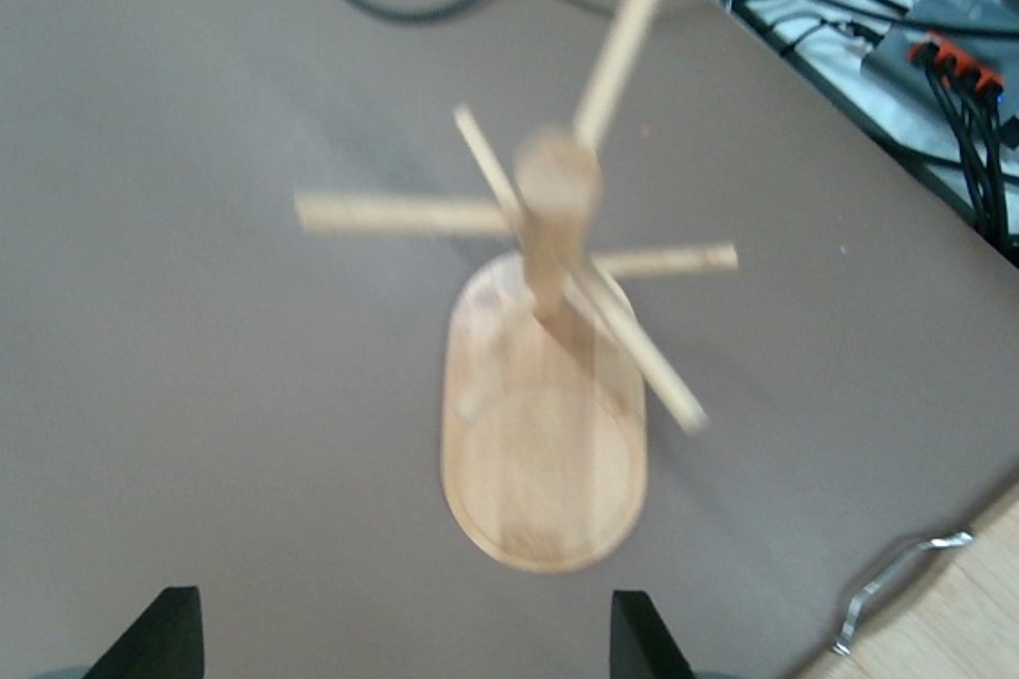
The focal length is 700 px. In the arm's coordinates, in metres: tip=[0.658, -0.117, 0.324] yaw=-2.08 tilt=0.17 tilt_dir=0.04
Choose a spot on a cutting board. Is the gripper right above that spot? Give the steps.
Cutting board: at (948, 674)
Spot straight below the gripper: (479, 483)
Offset right in the image ≈ 0.295 m
Offset up in the image ≈ -0.124 m
Image right, in the arm's axes = (cos(yaw), sin(yaw)) = (cos(-2.08), sin(-2.08)) = (-0.487, -0.873)
Image up, in the arm's axes = (-sin(yaw), cos(yaw)) = (0.873, -0.487)
Move = offset right × image right + offset up × image up = 0.295 × (-0.487, -0.873) + (-0.124) × (0.873, -0.487) = (-0.252, -0.197) m
New position = tip + move = (0.658, -0.117) + (-0.252, -0.197) = (0.406, -0.314) m
Length of the move = √((-0.252)² + (-0.197)²) = 0.320 m
Lined up (within 0.02 m)? 0.320 ≥ 0.02, so no
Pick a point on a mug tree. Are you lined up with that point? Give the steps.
Mug tree: at (549, 397)
Spot straight below the gripper: (479, 483)
Offset right in the image ≈ 0.049 m
Offset up in the image ≈ 0.058 m
Image right, in the arm's axes = (cos(yaw), sin(yaw)) = (cos(-2.08), sin(-2.08)) = (-0.487, -0.873)
Image up, in the arm's axes = (-sin(yaw), cos(yaw)) = (0.873, -0.487)
Move = offset right × image right + offset up × image up = 0.049 × (-0.487, -0.873) + 0.058 × (0.873, -0.487) = (0.027, -0.071) m
New position = tip + move = (0.658, -0.117) + (0.027, -0.071) = (0.685, -0.188) m
Length of the move = √(0.027² + (-0.071)²) = 0.076 m
Lined up (within 0.02 m)? 0.076 ≥ 0.02, so no
